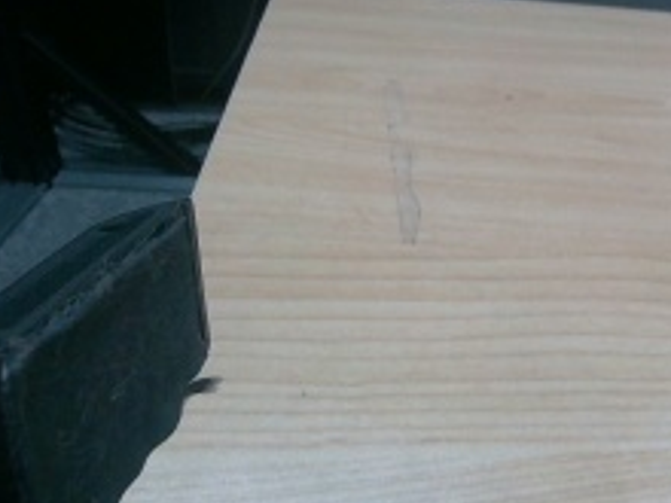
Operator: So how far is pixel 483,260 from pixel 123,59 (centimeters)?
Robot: 120.5
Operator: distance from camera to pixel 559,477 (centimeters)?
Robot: 16.1
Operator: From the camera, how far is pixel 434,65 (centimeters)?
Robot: 38.2
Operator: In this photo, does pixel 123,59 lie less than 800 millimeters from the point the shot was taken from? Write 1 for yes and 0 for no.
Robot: 0
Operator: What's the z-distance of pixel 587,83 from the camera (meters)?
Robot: 0.369
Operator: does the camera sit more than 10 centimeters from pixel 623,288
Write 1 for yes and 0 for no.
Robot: 1
